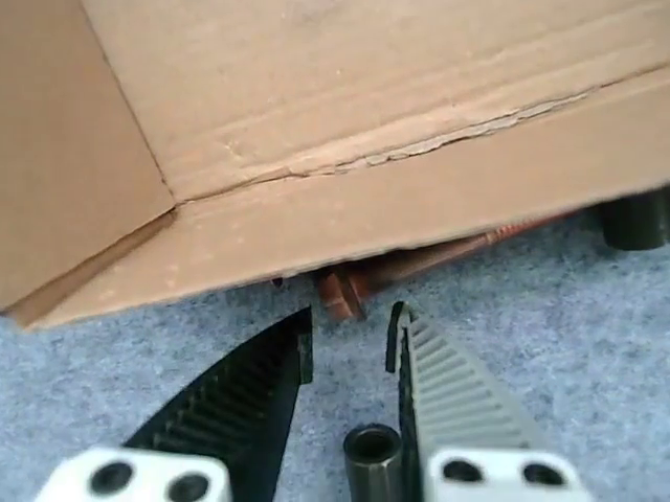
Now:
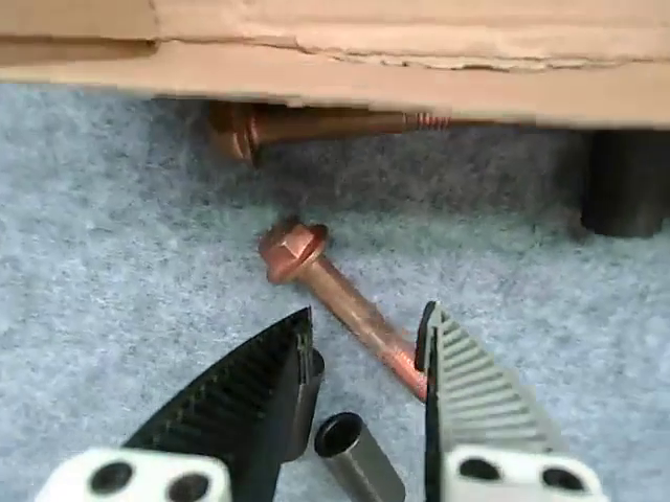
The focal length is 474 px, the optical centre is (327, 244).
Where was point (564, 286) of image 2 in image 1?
[613, 303]
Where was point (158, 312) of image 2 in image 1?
hidden
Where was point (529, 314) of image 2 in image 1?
[586, 339]
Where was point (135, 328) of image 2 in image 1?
hidden
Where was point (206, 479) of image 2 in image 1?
on the gripper
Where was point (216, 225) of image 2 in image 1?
hidden
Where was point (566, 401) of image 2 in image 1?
[659, 411]
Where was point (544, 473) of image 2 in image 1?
on the gripper
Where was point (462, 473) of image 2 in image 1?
on the gripper
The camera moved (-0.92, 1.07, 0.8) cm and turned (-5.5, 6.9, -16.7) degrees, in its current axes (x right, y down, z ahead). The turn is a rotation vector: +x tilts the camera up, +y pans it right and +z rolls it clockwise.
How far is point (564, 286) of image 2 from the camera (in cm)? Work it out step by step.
Match in image 1: (613, 303)
Lens distortion: small
With the camera's turn undone = (613, 303) rotated by (5.5, -6.9, 16.7) degrees = (517, 322)
Parallax in x = 517 - 564 = -47 px
Pixels from centre = 517 - 327 = 190 px
Depth = (focal length * move right - pixels from centre * move ahead) / parallax = (474 * (-0.92) - 190 * 0.8) / (-47) = (-436.08 - 152) / (-47) = -588.08 / (-47) = 12.5 cm
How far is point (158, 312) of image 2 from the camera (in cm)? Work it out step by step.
Match in image 1: hidden, so can't triangulate
Depth ≈ 13.8 cm
